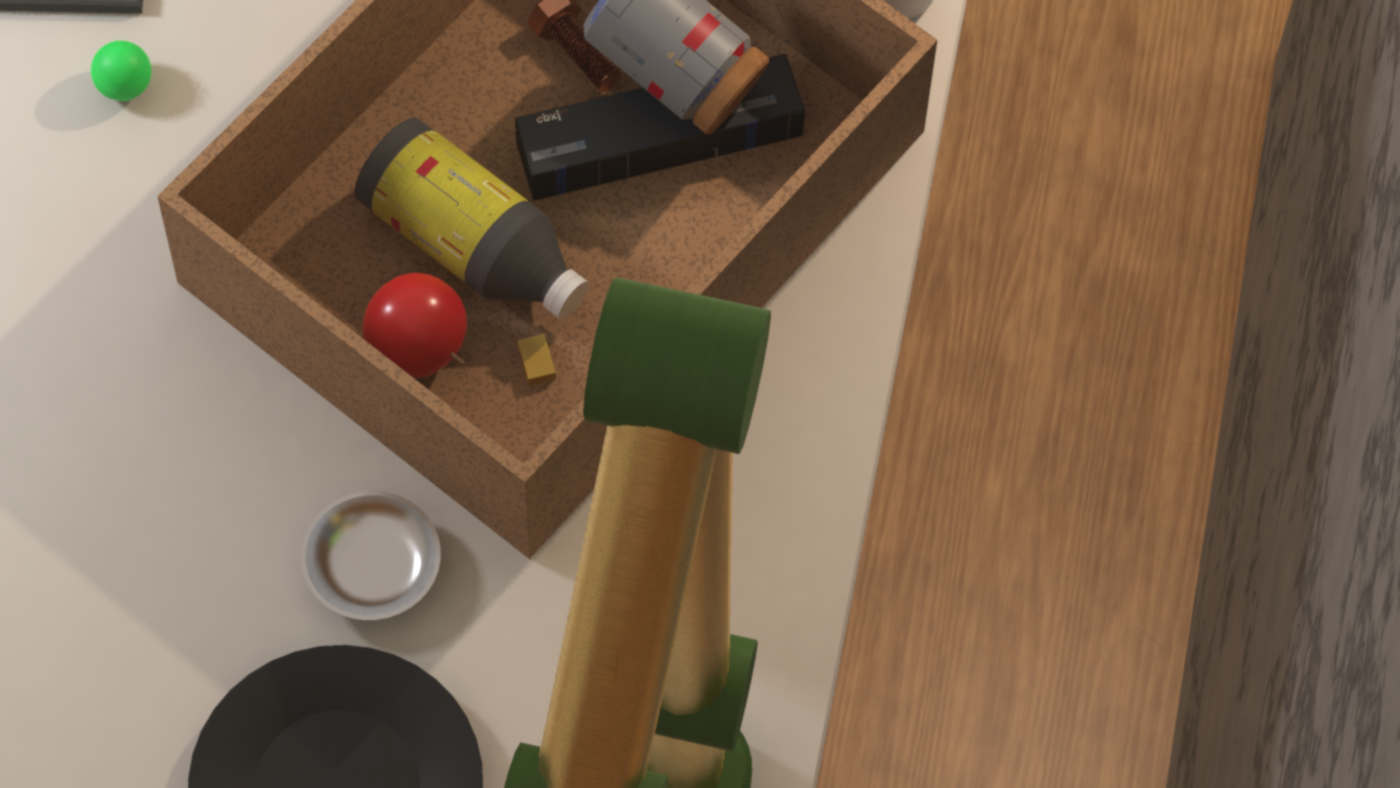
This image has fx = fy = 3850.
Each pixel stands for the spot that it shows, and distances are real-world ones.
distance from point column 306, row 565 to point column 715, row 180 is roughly 1.2 feet
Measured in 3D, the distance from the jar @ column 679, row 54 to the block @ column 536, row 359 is 0.7 feet.
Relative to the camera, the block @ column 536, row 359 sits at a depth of 8.1 feet.
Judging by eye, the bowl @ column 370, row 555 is 7.9 feet from the camera.
